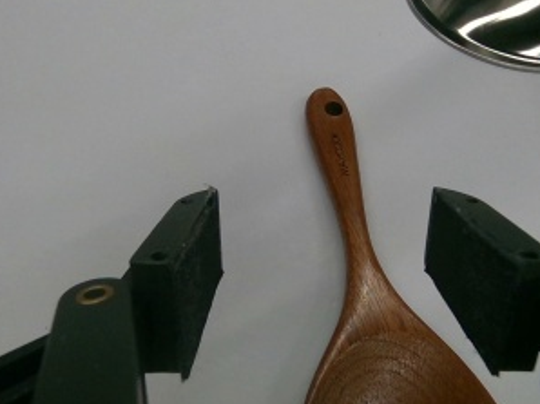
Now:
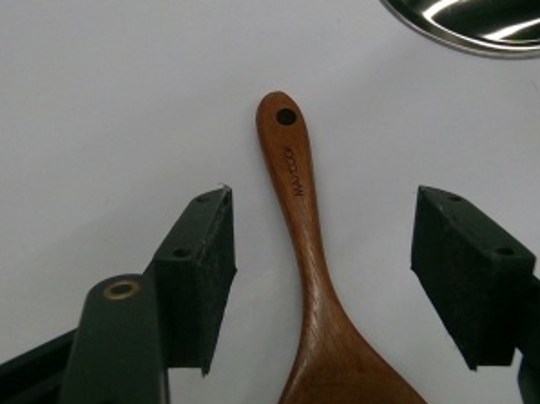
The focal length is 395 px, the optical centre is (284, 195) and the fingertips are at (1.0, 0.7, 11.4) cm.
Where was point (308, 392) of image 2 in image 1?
[353, 345]
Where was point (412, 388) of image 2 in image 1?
[450, 349]
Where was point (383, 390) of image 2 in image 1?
[422, 348]
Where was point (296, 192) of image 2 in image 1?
[342, 172]
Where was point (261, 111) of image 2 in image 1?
[311, 103]
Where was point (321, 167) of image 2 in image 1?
[364, 156]
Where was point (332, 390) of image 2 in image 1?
[375, 345]
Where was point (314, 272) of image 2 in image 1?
[359, 240]
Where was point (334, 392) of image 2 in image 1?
[376, 347]
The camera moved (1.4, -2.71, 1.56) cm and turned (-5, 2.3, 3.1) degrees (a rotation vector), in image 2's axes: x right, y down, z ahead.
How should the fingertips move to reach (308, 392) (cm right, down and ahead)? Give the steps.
Match in image 1: (353, 345)
Lens distortion: small
With the camera's turn undone = (353, 345) rotated by (5, -2.3, -3.1) degrees = (342, 303)
Shift in y = 303 - 392 = -89 px
Pixels from centre = 303 - 195 = 108 px
Depth = (focal length · move down - pixels from centre · move ahead) / shift = (395 · (-2.71) - 108 · 1.56) / (-89) = (-1070.45 - 168.48) / (-89) = -1238.93 / (-89) = 13.9 cm
Right of the camera = (x - centre x) · depth / focal length = (308 - 284) · 13.9 / 395 = 0.8 cm
Down from the camera = (y - centre y) · depth / focal length = (392 - 195) · 13.9 / 395 = 6.9 cm
Offset = (right, down, depth) - fingertips = (0.8, 6.9, 13.9) - (1.0, 0.7, 11.4) = (-0.2, 6.2, 2.5) cm
Is that point where the fingertips would close? no
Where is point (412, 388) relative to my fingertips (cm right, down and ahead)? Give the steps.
Match in image 1: (450, 349)
Lens distortion: small
With the camera's turn undone = (450, 349) rotated by (5, -2.3, -3.1) degrees = (434, 300)
Shift in y = 300 - 388 = -88 px
Pixels from centre = 300 - 195 = 105 px
Depth = (focal length · move down - pixels from centre · move ahead) / shift = (395 · (-2.71) - 105 · 1.56) / (-88) = (-1070.45 - 163.8) / (-88) = -1234.25 / (-88) = 14.0 cm
Right of the camera = (x - centre x) · depth / focal length = (412 - 284) · 14.0 / 395 = 4.5 cm
Down from the camera = (y - centre y) · depth / focal length = (388 - 195) · 14.0 / 395 = 6.8 cm
Offset = (right, down, depth) - fingertips = (4.5, 6.8, 14.0) - (1.0, 0.7, 11.4) = (3.5, 6.1, 2.6) cm
Is that point where the fingertips would close? no
